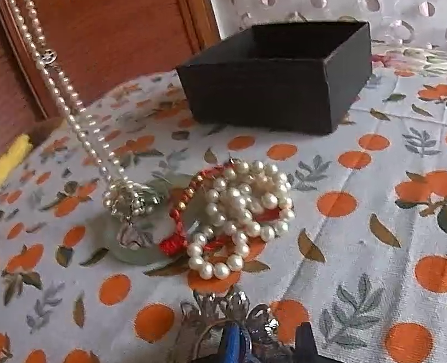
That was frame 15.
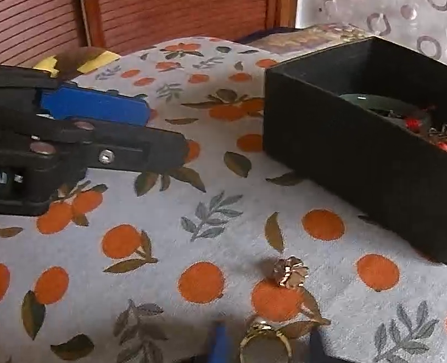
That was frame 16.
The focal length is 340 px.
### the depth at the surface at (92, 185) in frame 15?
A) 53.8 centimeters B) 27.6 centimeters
B

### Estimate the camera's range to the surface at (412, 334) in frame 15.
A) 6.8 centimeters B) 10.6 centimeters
B

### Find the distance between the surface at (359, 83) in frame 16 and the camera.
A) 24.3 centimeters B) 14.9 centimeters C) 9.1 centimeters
A

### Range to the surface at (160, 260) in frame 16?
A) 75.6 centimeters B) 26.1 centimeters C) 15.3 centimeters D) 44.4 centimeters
C

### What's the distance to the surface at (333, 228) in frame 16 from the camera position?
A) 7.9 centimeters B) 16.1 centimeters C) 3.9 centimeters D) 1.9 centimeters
B

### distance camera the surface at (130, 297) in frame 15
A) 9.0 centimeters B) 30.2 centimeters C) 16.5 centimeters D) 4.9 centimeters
C

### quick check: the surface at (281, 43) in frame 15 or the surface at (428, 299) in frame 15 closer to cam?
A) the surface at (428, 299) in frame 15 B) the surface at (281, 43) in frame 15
A

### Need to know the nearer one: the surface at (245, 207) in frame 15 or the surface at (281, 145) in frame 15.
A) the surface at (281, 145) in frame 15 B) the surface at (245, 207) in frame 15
B

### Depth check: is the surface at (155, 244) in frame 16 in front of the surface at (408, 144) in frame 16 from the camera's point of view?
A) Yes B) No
B

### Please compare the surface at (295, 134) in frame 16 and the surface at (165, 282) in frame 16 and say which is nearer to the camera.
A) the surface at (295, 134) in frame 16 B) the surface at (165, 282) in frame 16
B

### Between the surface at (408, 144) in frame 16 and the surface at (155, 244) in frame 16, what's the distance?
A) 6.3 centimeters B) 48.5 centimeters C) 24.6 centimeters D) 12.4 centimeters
D

